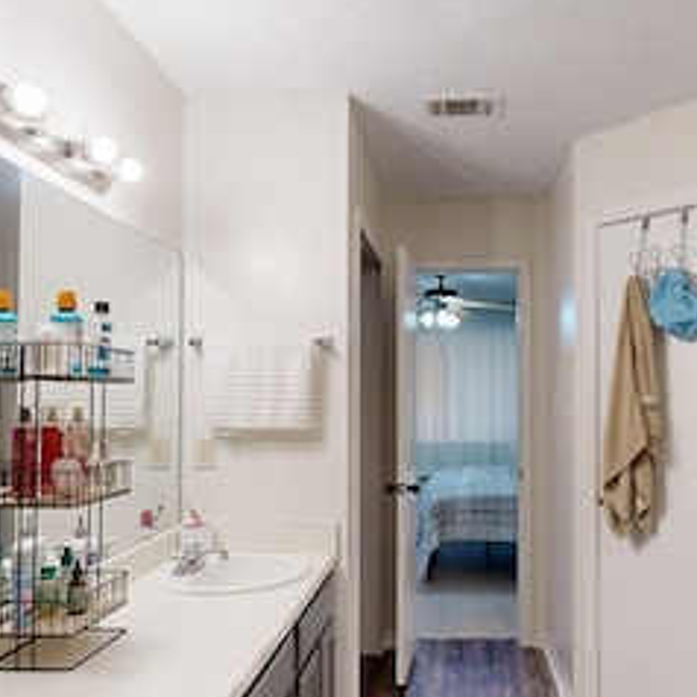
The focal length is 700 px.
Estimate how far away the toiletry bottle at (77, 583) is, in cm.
149.2
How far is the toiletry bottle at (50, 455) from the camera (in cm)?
152.4
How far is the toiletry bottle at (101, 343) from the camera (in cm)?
171.0
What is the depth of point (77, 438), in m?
1.644
